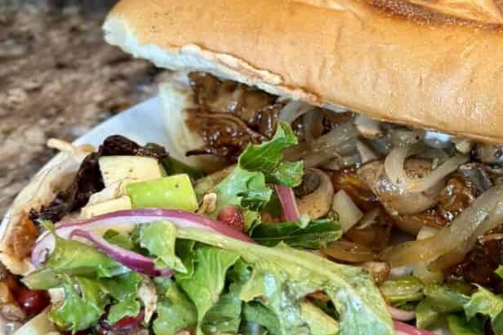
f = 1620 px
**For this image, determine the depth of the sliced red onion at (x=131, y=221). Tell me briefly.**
Estimated at 44.7 centimeters.

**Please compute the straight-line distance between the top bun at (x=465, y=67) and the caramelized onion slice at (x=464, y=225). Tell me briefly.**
About 4.9 centimeters, straight-line.

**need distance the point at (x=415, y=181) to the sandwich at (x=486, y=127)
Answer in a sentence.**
They're about 3.2 centimeters apart.

